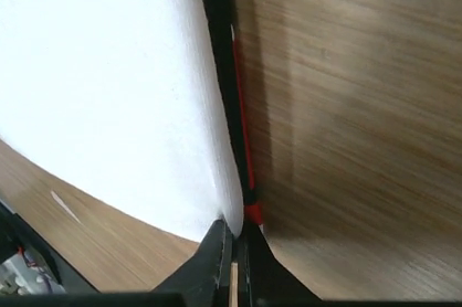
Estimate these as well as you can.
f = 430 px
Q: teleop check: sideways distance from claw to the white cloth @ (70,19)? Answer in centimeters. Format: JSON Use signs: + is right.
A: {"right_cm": -5.4}
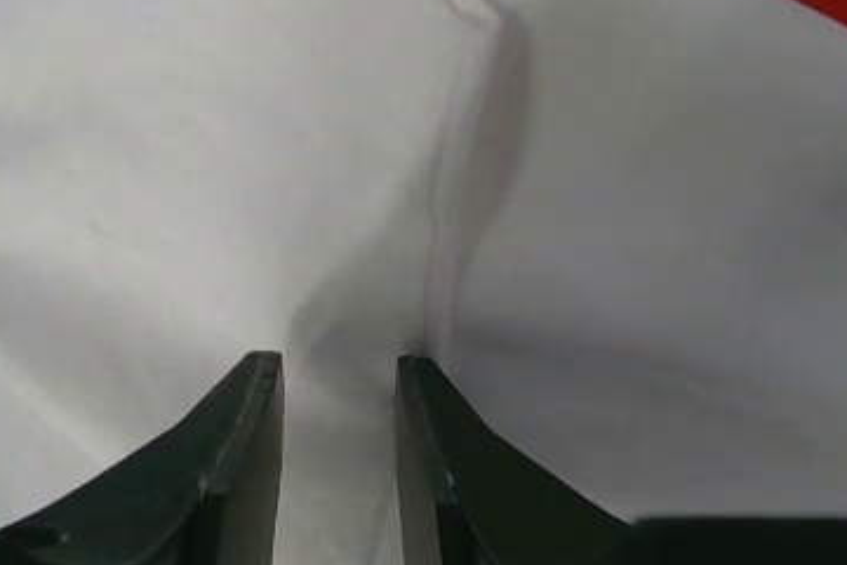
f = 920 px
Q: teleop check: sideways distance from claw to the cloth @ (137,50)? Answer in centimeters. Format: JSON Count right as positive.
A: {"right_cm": -3.3}
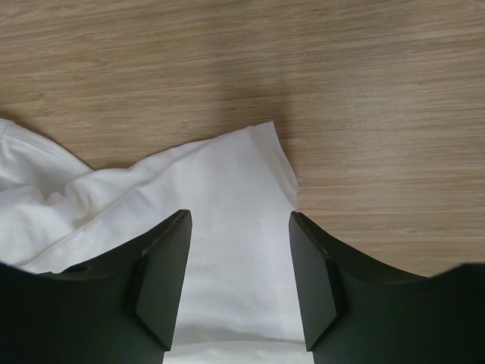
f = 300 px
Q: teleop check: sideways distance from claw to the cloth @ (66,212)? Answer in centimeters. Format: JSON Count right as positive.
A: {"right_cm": -12.3}
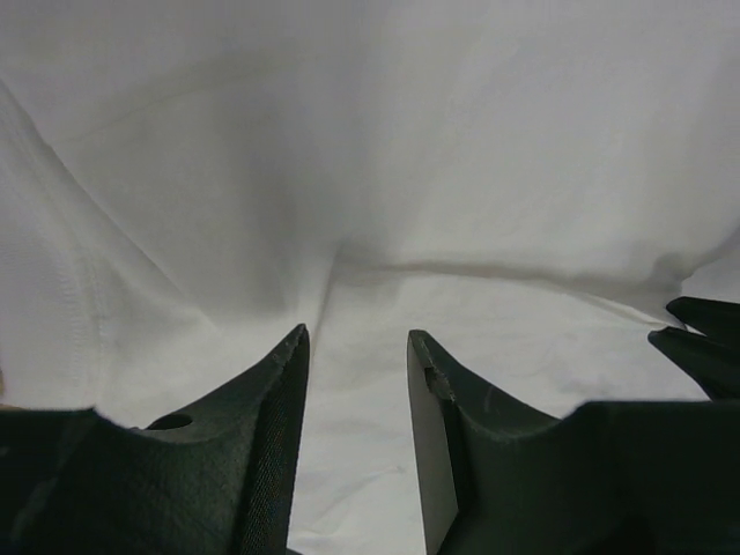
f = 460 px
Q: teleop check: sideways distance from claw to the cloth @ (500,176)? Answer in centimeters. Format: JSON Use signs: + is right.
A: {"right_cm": 4.7}
